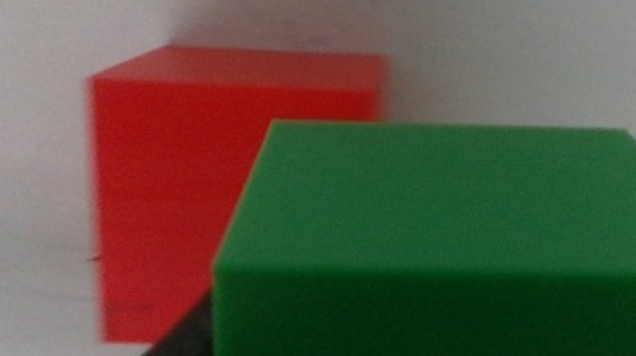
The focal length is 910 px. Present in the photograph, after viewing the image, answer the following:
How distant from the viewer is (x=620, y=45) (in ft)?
0.65

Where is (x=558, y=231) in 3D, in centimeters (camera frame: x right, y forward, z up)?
(2.4, 9.1, -0.5)

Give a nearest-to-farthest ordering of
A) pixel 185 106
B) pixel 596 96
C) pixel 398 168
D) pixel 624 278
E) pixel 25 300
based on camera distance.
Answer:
pixel 624 278 < pixel 398 168 < pixel 185 106 < pixel 596 96 < pixel 25 300

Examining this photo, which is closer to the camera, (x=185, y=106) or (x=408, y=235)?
(x=408, y=235)

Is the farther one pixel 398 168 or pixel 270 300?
pixel 398 168

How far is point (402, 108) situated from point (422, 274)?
0.421ft

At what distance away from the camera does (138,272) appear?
6.89 inches

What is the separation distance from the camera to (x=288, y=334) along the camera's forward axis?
0.08 meters

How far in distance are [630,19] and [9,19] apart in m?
0.14

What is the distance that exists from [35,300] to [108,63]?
0.06 metres

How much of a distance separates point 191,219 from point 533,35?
0.284 feet

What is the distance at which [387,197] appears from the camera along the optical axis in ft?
0.33

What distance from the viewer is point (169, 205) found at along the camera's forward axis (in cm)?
17.0

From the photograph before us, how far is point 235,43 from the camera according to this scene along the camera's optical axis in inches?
8.12

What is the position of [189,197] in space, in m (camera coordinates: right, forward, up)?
(-0.023, 0.169, -0.003)

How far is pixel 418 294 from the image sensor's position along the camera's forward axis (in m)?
0.08

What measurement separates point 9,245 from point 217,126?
8.3 centimetres

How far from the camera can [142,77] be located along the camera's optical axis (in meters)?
0.17

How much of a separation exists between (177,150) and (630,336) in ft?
0.33

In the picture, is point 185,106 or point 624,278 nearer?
point 624,278

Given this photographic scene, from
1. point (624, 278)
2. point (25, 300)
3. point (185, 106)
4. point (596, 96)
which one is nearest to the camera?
point (624, 278)

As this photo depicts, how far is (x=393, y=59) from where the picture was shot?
0.669ft

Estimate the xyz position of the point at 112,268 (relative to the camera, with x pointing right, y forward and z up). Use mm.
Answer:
(-38, 176, -17)
